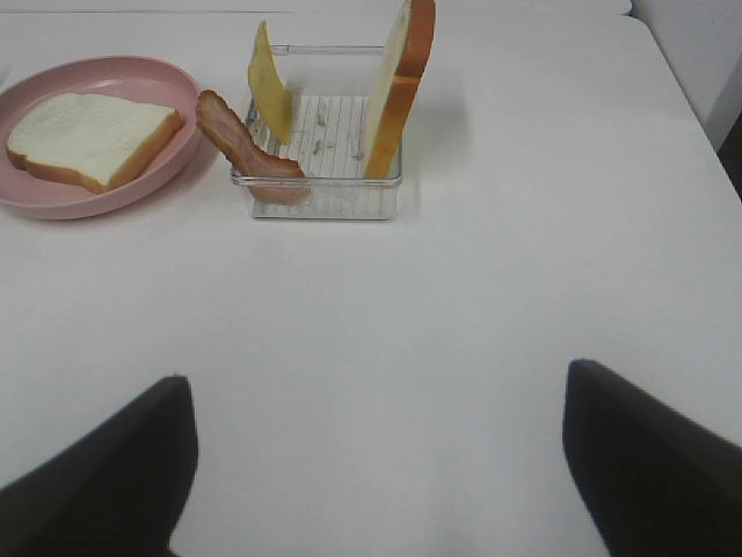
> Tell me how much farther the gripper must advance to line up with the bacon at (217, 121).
The remaining forward travel before the fingers are even with the bacon at (217, 121) is 34.0 centimetres.
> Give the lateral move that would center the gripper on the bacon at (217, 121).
The lateral move that lines the hand up with the bacon at (217, 121) is 10.7 centimetres to the left.
